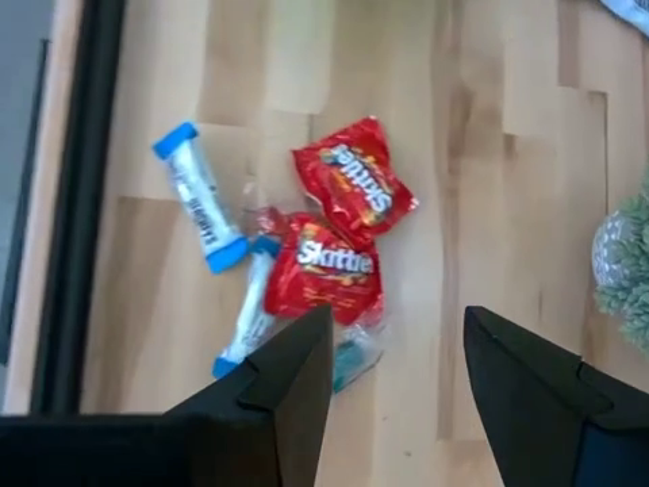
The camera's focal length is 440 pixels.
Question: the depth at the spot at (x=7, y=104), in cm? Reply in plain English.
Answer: Along the camera's viewing axis, the spot at (x=7, y=104) is 111.2 cm out.

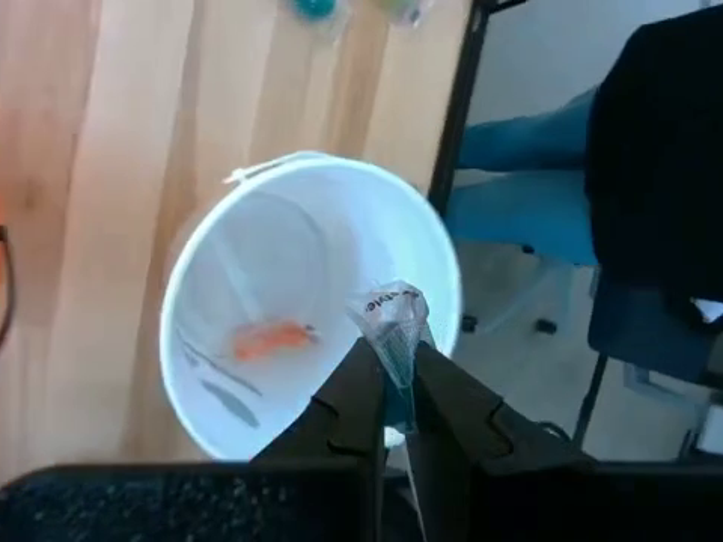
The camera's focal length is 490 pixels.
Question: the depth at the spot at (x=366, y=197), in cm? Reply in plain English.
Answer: Along the camera's viewing axis, the spot at (x=366, y=197) is 24.1 cm out.

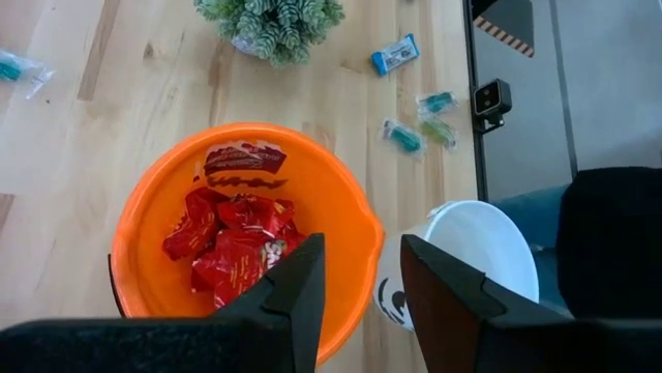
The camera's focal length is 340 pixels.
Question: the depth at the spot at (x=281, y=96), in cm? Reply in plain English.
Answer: Along the camera's viewing axis, the spot at (x=281, y=96) is 39.4 cm out.

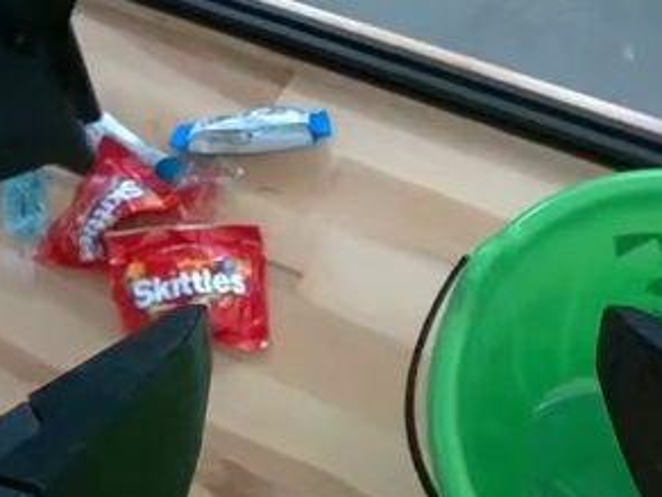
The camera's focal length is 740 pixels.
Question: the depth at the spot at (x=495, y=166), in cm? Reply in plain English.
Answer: Along the camera's viewing axis, the spot at (x=495, y=166) is 41.4 cm out.

